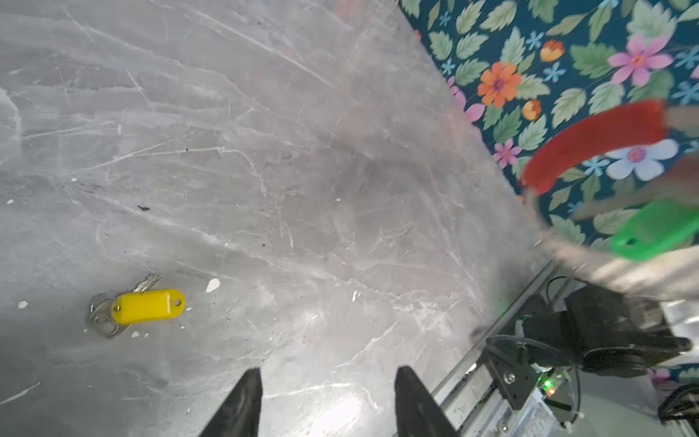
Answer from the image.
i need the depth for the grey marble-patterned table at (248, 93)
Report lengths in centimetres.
Approximately 35.7 cm.
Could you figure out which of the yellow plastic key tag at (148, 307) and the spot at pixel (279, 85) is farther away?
The spot at pixel (279, 85) sits farther back.
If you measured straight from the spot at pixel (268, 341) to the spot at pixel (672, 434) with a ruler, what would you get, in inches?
My estimate is 29.0 in.
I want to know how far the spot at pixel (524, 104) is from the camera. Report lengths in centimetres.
It's 64.8 cm away.
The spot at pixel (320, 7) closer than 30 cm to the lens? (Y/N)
N
